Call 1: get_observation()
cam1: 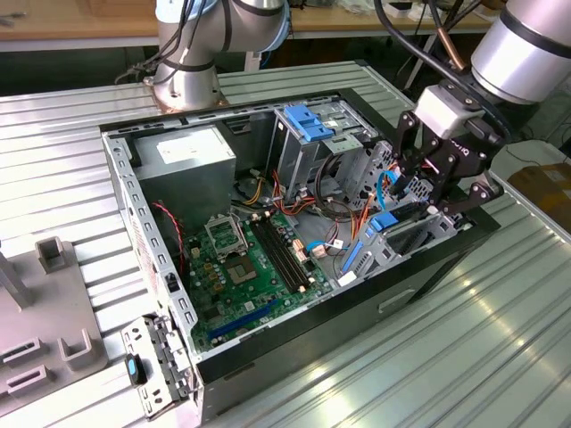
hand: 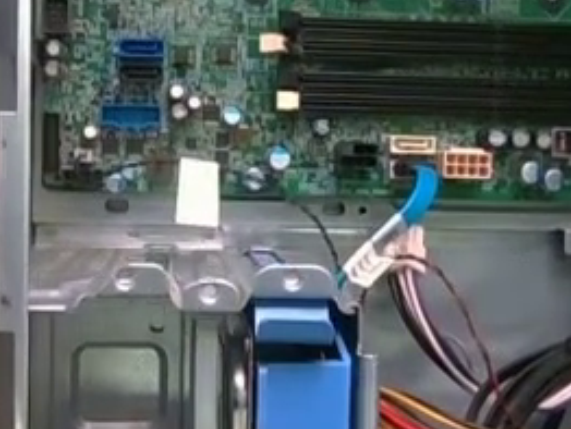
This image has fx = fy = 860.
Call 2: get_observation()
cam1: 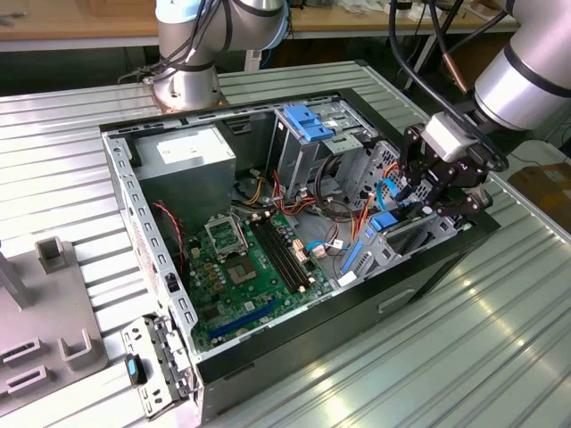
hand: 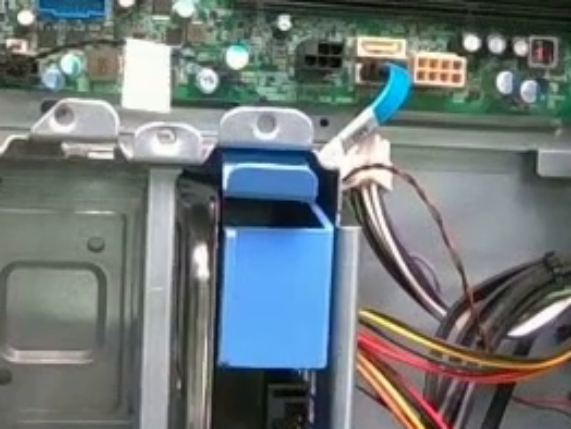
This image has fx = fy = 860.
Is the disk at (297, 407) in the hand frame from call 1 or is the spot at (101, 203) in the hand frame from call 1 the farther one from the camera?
That's the spot at (101, 203) in the hand frame from call 1.
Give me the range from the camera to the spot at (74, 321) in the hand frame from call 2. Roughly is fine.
Its depth is about 31 centimetres.
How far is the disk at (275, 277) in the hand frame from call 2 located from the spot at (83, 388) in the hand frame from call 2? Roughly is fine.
The distance is about 17 centimetres.
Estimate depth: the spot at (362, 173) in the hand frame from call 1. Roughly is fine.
Roughly 33 centimetres from the viewpoint.
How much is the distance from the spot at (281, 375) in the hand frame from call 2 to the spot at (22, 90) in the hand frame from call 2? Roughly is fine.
17 centimetres or so.
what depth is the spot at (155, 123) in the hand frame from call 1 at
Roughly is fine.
That's 32 centimetres.
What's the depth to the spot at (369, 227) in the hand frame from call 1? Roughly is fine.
I'd say 34 centimetres.
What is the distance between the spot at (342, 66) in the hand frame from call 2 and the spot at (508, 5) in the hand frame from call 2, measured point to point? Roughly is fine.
Around 6 centimetres, point to point.
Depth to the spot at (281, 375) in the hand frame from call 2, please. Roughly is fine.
17 centimetres from the camera.
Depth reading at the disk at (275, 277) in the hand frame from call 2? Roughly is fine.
Estimated at 16 centimetres.
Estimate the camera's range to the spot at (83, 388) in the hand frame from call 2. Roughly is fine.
Approximately 31 centimetres.
